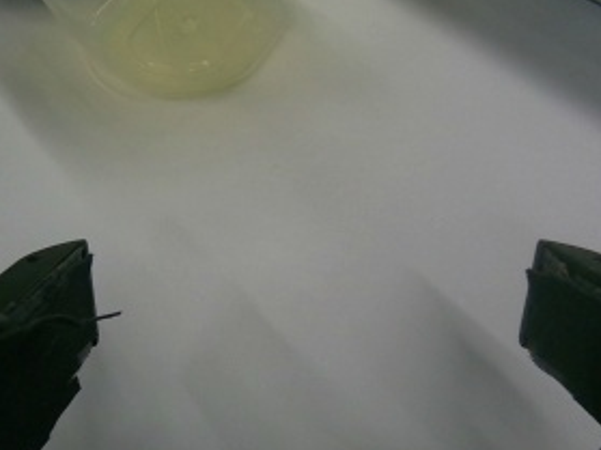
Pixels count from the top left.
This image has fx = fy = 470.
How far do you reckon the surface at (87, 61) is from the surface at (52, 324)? about 5.2 inches
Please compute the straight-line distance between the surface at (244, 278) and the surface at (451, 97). about 3.5 inches
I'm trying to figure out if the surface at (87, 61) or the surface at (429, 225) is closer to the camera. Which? the surface at (429, 225)
